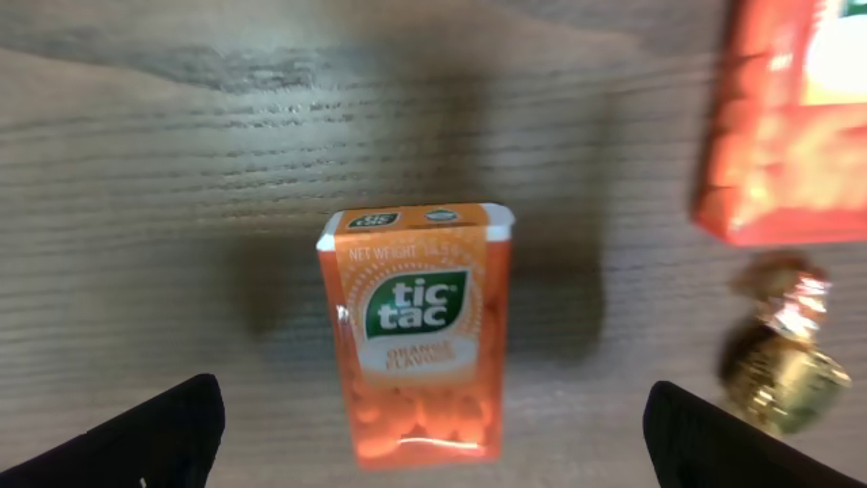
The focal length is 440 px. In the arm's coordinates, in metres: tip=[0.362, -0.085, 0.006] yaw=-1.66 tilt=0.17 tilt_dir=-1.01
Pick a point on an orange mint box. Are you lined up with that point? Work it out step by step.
Orange mint box: pixel (419, 332)
Going straight down, the gripper lands at: (424, 400)
Offset right in the picture ≈ -0.001 m
Offset up in the picture ≈ 0.018 m
Picture right, in the arm's axes = (cos(yaw), sin(yaw)) = (cos(-1.66), sin(-1.66)) = (-0.089, -0.996)
Picture up, in the arm's axes = (-sin(yaw), cos(yaw)) = (0.996, -0.089)
Move = offset right × picture right + offset up × picture up = -0.001 × (-0.089, -0.996) + 0.018 × (0.996, -0.089) = (0.018, -0.001) m
Target = tip + move = (0.362, -0.085) + (0.018, -0.001) = (0.380, -0.086) m
Length of the move = √(0.018² + (-0.001)²) = 0.018 m
Lined up (within 0.02 m)? 0.018 < 0.02, so yes
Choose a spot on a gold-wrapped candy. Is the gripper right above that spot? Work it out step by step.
Gold-wrapped candy: pixel (779, 344)
Going straight down, the gripper lands at: (424, 400)
Offset right in the picture ≈ 0.087 m
Offset up in the picture ≈ 0.007 m
Picture right, in the arm's axes = (cos(yaw), sin(yaw)) = (cos(-1.66), sin(-1.66)) = (-0.089, -0.996)
Picture up, in the arm's axes = (-sin(yaw), cos(yaw)) = (0.996, -0.089)
Move = offset right × picture right + offset up × picture up = 0.087 × (-0.089, -0.996) + 0.007 × (0.996, -0.089) = (-0.001, -0.087) m
Target = tip + move = (0.362, -0.085) + (-0.001, -0.087) = (0.361, -0.172) m
Length of the move = √((-0.001)² + (-0.087)²) = 0.087 m
Lined up (within 0.02 m)? 0.087 ≥ 0.02, so no
